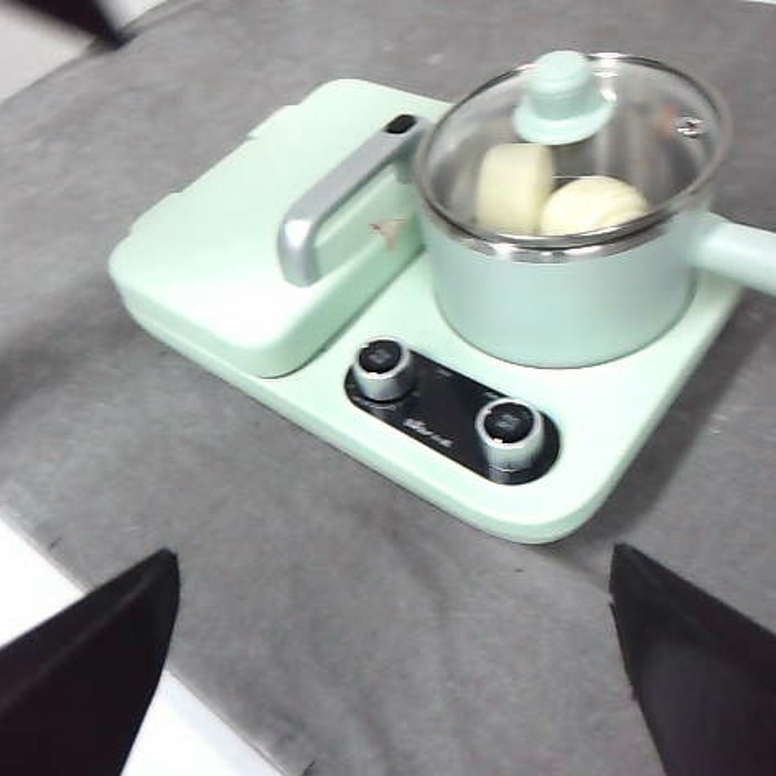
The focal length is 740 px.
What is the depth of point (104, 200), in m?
0.699
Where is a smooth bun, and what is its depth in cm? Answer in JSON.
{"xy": [514, 185], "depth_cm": 41.5}
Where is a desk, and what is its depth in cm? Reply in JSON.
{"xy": [51, 280], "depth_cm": 63.5}
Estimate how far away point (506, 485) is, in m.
0.373
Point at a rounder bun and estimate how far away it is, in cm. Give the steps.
Position in the image: (595, 206)
Edge pixels: (543, 210), (643, 197)
Span in the image = sqrt((643 - 543)^2 + (210 - 197)^2) = 101 px
Physical span ≈ 5.2 cm
Depth = focal length * physical span / span in the image = 740 * 5.2 / 101 = 38.1 cm
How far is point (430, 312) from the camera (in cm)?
46.1
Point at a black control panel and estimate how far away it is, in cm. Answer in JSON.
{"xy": [450, 422], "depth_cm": 40.1}
